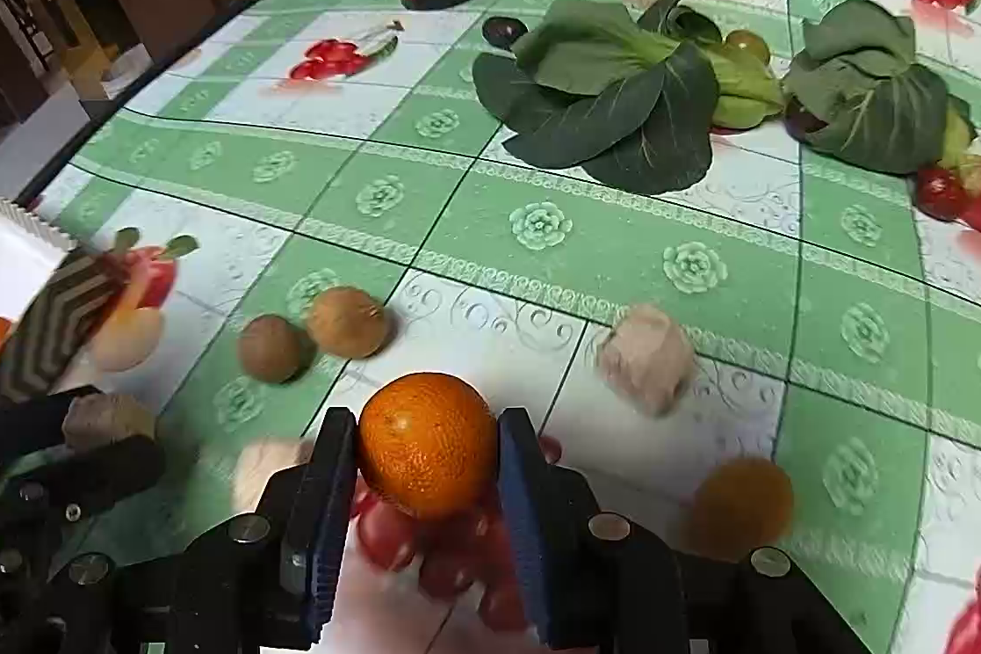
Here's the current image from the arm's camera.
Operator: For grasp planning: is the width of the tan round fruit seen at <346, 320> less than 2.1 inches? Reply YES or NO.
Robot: YES.
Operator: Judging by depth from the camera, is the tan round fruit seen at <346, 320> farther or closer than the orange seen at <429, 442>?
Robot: farther
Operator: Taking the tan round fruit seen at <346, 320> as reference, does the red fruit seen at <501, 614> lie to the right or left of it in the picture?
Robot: right
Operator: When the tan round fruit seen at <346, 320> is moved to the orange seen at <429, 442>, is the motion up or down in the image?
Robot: down
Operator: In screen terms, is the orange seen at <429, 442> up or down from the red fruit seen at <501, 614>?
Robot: up
